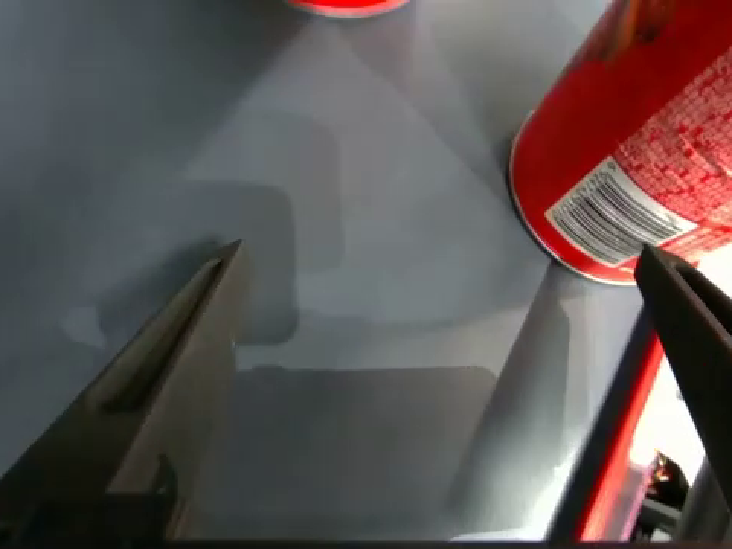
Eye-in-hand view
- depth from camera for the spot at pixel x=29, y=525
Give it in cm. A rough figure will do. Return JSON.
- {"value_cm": 6}
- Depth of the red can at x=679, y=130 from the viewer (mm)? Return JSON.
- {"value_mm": 89}
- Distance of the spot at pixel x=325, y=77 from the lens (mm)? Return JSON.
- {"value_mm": 160}
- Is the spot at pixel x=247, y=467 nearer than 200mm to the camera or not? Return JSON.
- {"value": true}
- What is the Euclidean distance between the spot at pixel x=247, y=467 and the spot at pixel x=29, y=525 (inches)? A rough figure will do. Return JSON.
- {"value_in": 3}
